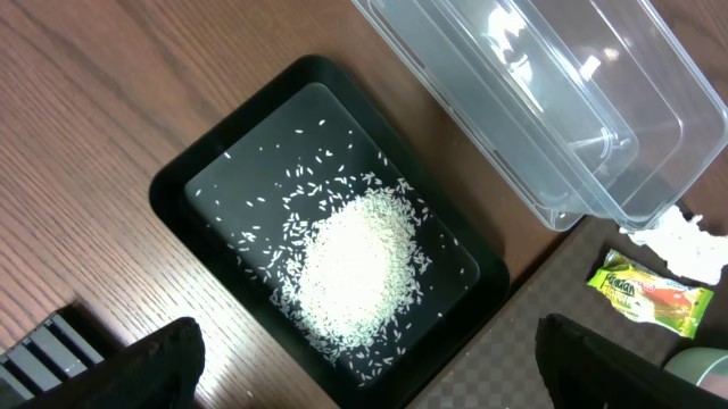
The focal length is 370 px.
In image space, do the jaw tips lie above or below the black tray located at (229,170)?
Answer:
below
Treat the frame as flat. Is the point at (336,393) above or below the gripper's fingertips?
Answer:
below
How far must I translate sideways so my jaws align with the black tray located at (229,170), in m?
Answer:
0.122 metres left
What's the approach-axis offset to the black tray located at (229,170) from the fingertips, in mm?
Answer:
235 millimetres
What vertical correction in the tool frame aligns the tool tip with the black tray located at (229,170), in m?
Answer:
0.044 metres down
